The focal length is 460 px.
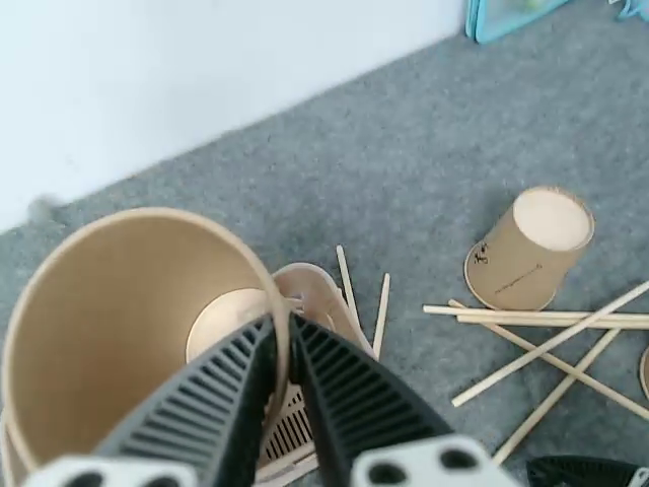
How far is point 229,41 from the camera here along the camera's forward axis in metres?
0.420

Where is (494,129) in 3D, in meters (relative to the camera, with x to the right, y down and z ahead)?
(0.149, -0.102, 0.399)

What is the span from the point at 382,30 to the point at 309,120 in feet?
0.524

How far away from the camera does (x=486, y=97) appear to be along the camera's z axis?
0.415 m

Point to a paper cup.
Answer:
(113, 325)

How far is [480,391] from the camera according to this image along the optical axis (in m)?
0.316

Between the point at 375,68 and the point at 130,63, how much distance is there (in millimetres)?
241

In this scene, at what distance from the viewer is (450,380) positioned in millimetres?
320

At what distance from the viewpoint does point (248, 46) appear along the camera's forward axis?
43.3 centimetres

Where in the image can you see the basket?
(322, 298)

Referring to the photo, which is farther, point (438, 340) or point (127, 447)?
point (438, 340)

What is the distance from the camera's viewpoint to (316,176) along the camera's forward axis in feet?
1.273

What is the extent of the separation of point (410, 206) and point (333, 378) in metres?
0.288

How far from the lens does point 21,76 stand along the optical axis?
35.6 centimetres

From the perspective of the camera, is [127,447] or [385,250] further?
[385,250]

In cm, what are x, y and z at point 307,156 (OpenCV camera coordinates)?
(-1.3, -7.8, 39.7)

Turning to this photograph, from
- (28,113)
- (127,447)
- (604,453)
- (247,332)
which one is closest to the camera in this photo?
(127,447)

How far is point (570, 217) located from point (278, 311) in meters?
0.243

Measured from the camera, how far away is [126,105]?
0.416 m
